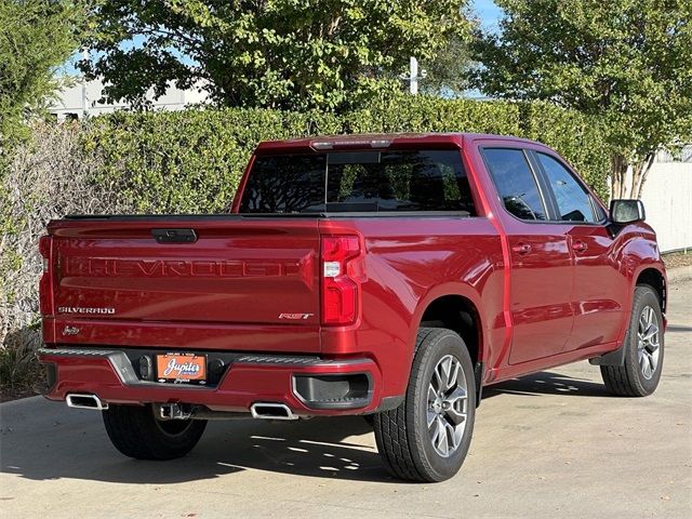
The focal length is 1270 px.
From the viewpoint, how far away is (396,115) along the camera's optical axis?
1480 centimetres

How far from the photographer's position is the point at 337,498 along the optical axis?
6.74 m

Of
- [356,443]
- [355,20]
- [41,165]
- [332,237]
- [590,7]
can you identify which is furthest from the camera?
[590,7]

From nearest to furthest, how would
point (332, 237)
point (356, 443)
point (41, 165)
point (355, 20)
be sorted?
point (332, 237), point (356, 443), point (41, 165), point (355, 20)

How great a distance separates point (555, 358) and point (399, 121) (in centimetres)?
681

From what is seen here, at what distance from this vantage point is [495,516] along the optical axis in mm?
6332

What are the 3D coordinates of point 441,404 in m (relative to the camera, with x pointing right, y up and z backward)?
(0.54, -0.82, -7.11)

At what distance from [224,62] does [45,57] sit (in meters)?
4.99

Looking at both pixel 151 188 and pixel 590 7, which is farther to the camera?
pixel 590 7

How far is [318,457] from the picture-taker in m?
7.81

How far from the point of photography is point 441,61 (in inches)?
1649

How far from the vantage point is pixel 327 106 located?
47.9ft

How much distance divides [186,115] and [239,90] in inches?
158

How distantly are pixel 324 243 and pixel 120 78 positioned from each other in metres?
10.3

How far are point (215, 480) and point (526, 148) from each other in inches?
124

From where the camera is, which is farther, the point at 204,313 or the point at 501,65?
the point at 501,65

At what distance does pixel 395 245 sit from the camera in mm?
6586

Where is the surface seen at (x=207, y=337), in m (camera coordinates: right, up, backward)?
(-0.72, -0.40, -6.54)

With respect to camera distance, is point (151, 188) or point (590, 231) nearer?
point (590, 231)

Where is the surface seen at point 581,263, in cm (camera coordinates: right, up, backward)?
(163, -3, -876)

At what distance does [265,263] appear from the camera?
636cm

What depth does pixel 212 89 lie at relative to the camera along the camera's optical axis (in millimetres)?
16266

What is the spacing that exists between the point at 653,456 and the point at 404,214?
2110 millimetres
